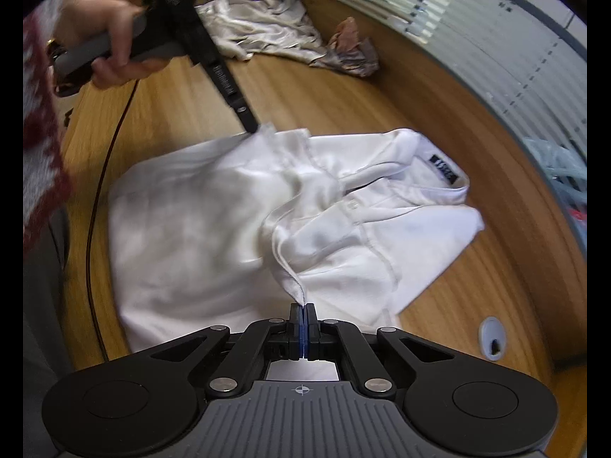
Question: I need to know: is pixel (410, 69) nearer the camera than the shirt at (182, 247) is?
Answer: nope

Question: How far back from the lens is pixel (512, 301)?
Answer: roughly 305 mm

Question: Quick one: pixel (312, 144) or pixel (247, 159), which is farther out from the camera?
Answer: pixel (312, 144)

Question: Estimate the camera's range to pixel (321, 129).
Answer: roughly 355 mm

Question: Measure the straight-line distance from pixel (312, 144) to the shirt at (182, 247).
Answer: roughly 205 mm

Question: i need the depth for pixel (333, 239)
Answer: roughly 222 mm

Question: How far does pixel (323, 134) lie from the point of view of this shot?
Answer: roughly 350 mm

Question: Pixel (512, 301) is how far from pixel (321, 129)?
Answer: roughly 390 mm

